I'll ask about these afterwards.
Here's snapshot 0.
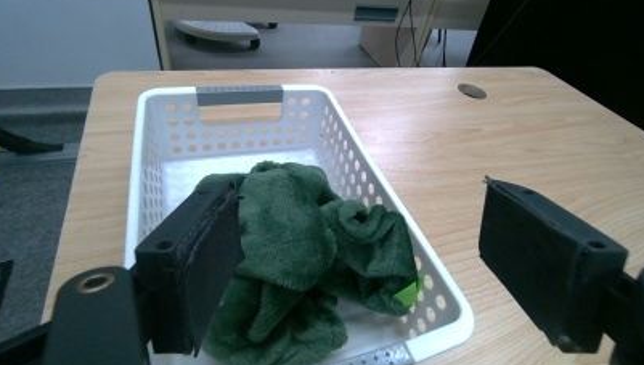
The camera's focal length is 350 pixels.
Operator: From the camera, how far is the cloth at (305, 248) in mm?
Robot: Approximately 186mm.
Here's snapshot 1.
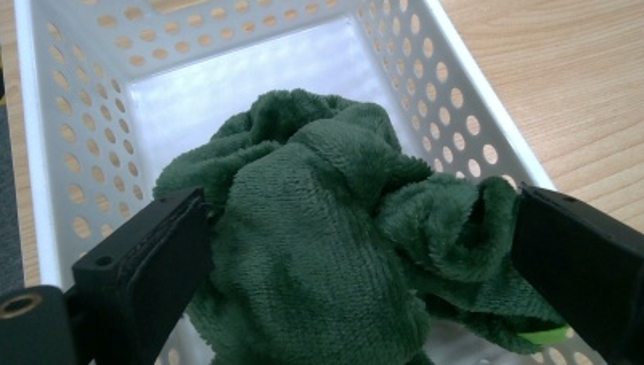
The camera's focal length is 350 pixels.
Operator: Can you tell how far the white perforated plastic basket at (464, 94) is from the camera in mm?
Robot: Approximately 142mm.
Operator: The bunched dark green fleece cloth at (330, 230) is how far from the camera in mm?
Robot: Approximately 99mm.
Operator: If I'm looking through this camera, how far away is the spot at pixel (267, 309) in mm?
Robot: Approximately 97mm.
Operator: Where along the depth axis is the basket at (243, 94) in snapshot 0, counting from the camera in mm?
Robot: Approximately 322mm.
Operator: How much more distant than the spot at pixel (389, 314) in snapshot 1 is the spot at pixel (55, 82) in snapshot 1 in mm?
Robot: Approximately 54mm.
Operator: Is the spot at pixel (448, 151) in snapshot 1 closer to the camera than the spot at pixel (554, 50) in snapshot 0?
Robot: Yes.
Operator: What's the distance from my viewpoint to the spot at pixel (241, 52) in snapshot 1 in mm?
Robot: Approximately 226mm.
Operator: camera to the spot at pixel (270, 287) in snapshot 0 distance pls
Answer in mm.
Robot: Approximately 185mm.
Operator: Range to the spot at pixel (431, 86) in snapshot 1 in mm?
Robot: Approximately 165mm.
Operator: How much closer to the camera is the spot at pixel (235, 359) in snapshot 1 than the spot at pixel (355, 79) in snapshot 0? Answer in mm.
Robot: 437mm.
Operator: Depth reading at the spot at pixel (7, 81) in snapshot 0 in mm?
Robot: Approximately 1224mm.
